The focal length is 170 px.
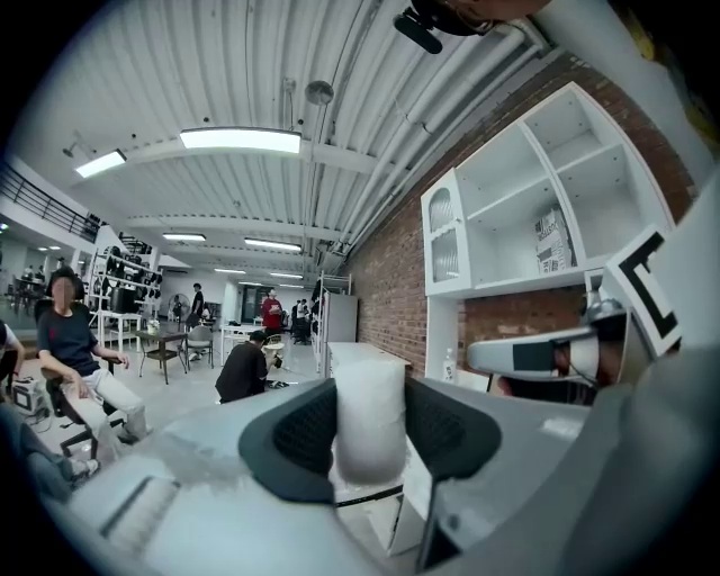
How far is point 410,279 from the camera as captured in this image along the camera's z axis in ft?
5.04

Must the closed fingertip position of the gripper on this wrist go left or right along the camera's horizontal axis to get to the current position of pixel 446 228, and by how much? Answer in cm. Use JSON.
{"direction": "right", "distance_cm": 39.1}

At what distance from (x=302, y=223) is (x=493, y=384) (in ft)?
11.61

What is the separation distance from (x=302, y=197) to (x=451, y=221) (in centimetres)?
239.2

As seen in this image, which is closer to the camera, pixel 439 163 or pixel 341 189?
pixel 439 163

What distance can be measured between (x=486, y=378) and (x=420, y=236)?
1.19 m

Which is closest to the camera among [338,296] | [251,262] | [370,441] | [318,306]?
[370,441]

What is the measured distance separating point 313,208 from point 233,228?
5.639 feet

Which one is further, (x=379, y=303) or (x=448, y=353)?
(x=379, y=303)

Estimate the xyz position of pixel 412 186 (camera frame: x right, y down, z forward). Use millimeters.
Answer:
(505, -1121, 1569)

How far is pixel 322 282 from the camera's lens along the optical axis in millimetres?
3131

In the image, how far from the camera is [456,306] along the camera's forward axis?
3.005 feet

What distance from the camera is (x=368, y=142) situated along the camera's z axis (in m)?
1.38

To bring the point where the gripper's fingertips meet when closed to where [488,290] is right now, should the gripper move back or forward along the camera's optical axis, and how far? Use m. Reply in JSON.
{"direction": "forward", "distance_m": 0.516}

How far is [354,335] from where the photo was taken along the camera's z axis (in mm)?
2711

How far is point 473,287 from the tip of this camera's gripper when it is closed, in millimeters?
649

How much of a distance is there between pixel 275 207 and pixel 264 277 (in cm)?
234.4

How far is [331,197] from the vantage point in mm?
2334

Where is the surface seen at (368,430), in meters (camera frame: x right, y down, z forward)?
(0.002, 0.074, 0.076)

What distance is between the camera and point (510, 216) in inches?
21.80

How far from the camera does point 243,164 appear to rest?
1551mm

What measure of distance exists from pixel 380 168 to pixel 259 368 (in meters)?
2.21

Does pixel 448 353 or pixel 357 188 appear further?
pixel 357 188

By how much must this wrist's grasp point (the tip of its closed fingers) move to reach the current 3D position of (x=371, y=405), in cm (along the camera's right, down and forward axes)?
(-0.4, 0.7, -2.9)

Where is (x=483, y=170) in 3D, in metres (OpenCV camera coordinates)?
(0.592, -0.611, 0.630)

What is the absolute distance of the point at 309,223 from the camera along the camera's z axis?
3.03m

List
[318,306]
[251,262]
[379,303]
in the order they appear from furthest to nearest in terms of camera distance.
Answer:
[251,262] > [318,306] > [379,303]
